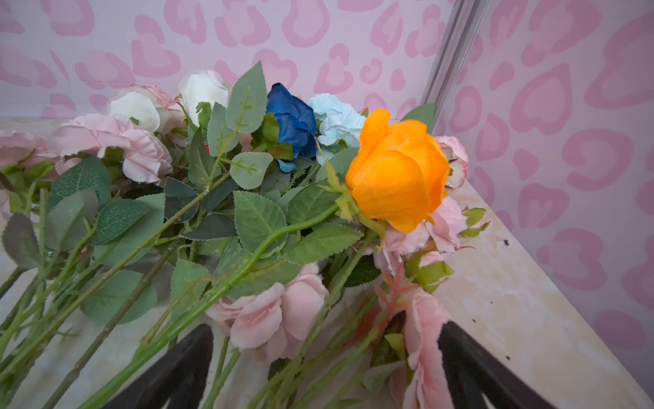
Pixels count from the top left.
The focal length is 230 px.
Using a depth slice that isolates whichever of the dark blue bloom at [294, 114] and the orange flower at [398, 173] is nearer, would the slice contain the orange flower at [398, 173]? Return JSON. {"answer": "yes"}
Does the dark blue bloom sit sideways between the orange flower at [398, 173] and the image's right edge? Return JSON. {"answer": "no"}
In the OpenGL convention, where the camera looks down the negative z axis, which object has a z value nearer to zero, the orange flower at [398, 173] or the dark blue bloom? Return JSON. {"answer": "the orange flower"}
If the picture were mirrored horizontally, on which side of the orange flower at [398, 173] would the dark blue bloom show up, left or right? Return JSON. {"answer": "right"}
